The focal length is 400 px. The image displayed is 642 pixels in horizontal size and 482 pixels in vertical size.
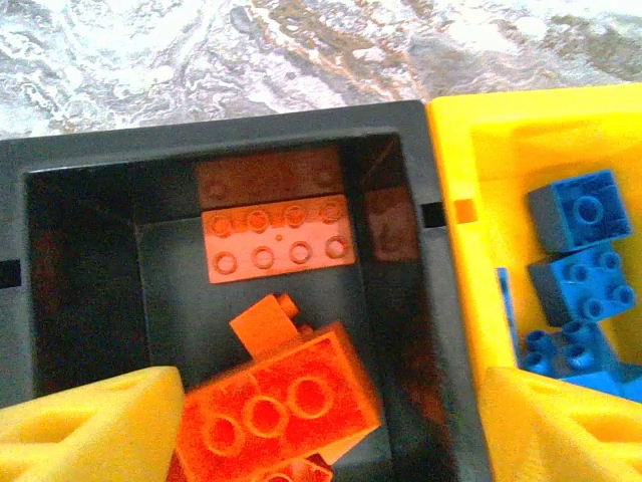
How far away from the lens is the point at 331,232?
17.4 centimetres

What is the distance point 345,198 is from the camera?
0.177 m

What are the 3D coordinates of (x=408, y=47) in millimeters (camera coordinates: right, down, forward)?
(43, -101, 203)

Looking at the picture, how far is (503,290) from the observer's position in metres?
0.167

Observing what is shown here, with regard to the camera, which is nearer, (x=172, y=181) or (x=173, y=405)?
(x=173, y=405)

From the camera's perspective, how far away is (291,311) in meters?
0.154

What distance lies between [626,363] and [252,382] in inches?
7.06

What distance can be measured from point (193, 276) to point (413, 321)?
101 millimetres

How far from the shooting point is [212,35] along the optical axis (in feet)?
0.630

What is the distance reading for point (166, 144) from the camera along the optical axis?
0.346ft

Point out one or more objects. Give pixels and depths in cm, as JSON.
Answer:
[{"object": "small black plastic bin", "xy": [221, 126], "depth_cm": 10.8}, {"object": "orange-red studded bricks", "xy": [276, 397], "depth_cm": 12.4}]

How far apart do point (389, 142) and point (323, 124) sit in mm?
21

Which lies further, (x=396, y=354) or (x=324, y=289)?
(x=324, y=289)

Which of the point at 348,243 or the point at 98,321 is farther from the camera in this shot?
the point at 348,243

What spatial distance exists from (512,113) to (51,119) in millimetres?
193

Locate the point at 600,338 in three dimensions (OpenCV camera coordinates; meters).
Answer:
(0.114, 0.040, 0.161)

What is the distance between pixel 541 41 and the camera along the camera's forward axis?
21.3 cm

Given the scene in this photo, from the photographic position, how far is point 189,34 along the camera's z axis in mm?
191
